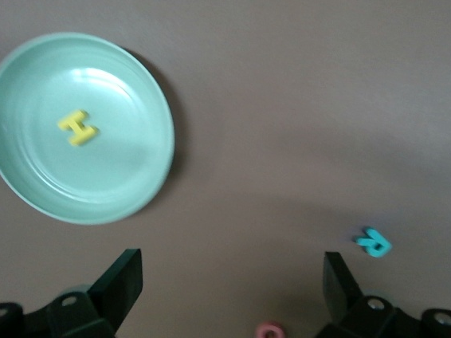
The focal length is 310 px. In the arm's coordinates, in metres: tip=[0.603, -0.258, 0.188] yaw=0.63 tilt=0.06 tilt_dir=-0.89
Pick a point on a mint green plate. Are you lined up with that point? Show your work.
Mint green plate: pixel (96, 182)
Going straight down, the gripper lands at: (243, 180)
Error right in the picture ≈ -0.166 m
Error up in the picture ≈ 0.003 m
Picture right, in the arm's axes = (cos(yaw), sin(yaw)) = (cos(0.63), sin(0.63)) = (0.808, 0.589)
Picture up, in the arm's axes = (-sin(yaw), cos(yaw)) = (-0.589, 0.808)
Move = error right × picture right + error up × picture up = -0.166 × (0.808, 0.589) + 0.003 × (-0.589, 0.808) = (-0.136, -0.095) m
New position = tip + move = (0.603, -0.258) + (-0.136, -0.095) = (0.467, -0.353) m
Length of the move = √((-0.136)² + (-0.095)²) = 0.166 m
Lined up (within 0.02 m)? 0.166 ≥ 0.02, so no
